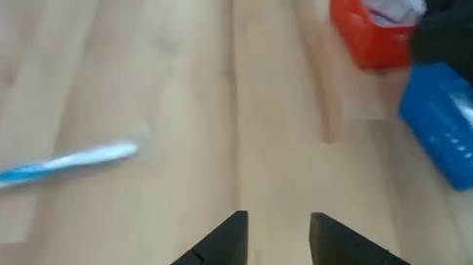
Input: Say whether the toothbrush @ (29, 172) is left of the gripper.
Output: yes
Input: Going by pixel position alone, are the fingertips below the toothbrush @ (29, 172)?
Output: yes
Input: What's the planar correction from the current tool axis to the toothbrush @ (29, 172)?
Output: left: 16.2 cm, then down: 2.0 cm
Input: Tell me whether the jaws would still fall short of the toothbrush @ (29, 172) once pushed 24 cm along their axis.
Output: no
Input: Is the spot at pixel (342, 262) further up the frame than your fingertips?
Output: no
